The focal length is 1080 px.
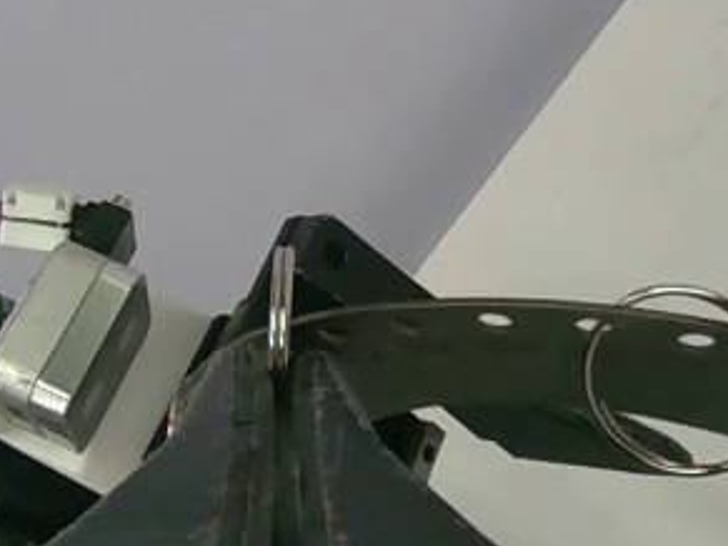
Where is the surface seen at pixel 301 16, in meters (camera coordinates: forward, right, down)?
(0.790, -0.047, -0.189)

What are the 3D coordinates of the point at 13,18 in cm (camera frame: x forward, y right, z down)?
(69.3, -23.2, -16.8)

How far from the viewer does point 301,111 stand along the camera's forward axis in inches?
32.21

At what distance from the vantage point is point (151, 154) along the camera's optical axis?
77.2 centimetres

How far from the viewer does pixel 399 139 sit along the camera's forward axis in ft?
2.843

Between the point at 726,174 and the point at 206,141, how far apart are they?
35.9cm

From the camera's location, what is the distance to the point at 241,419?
0.111 m

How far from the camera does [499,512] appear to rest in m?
0.670

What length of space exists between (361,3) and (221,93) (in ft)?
0.419

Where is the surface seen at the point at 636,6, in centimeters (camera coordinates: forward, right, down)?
(83.8, 20.8, -20.5)

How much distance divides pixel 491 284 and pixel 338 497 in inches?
27.47

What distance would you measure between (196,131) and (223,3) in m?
0.094

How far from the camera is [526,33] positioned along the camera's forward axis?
2.917 feet

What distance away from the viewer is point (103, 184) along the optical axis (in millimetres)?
765

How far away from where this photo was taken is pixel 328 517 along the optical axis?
0.283 feet

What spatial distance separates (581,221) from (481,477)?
7.50 inches

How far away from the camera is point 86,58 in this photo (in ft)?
2.378
